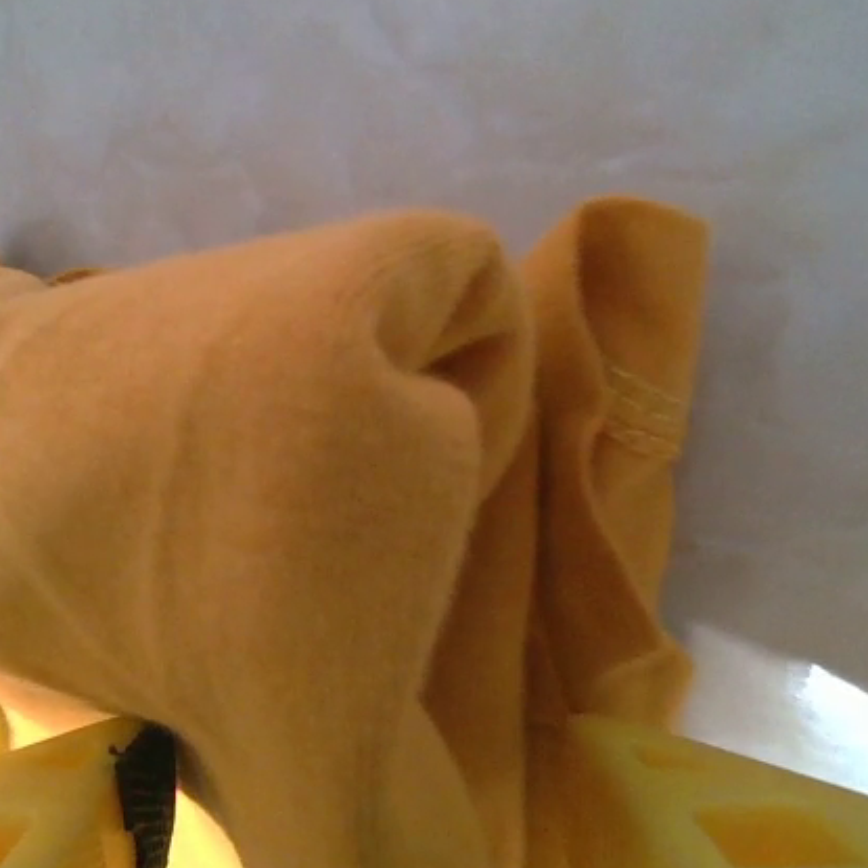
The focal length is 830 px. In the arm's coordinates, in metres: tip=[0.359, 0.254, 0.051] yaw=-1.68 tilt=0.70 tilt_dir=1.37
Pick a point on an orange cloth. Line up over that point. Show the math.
Orange cloth: at (312, 498)
Where the gripper would land: (363, 754)
Gap right in the picture: about 0.002 m
Gap up in the picture: about 0.036 m
Picture right, in the arm's axes = (cos(yaw), sin(yaw)) = (cos(-1.68), sin(-1.68)) = (-0.109, -0.994)
Picture up, in the arm's axes = (-sin(yaw), cos(yaw)) = (0.994, -0.109)
Move = gap right * picture right + gap up * picture up = 0.002 * (-0.109, -0.994) + 0.036 * (0.994, -0.109) = (0.036, -0.006) m
Goal = tip + move = (0.359, 0.254) + (0.036, -0.006) = (0.395, 0.248) m
Distance to move = sqrt(0.036^2 + (-0.006)^2) = 0.036 m
Lined up already (within 0.02 m)? 0.036 >= 0.02, so no
